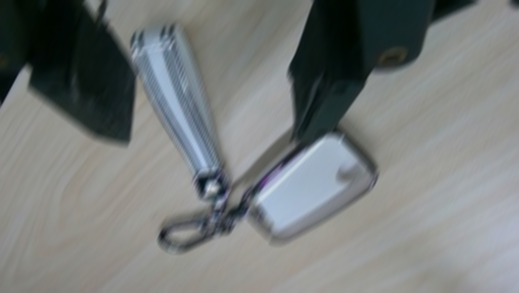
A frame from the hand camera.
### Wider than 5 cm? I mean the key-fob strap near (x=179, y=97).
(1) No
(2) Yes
1

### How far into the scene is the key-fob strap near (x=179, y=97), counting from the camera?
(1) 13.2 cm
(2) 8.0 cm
1

